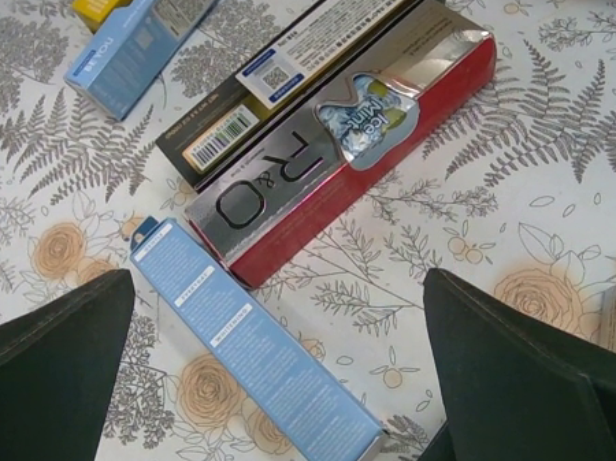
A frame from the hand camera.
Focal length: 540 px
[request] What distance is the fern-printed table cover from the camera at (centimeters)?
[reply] 28.1
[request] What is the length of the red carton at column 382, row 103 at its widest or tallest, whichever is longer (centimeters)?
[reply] 18.3
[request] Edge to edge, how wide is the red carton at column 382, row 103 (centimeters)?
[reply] 6.0
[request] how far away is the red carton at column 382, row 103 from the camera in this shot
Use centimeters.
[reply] 28.4
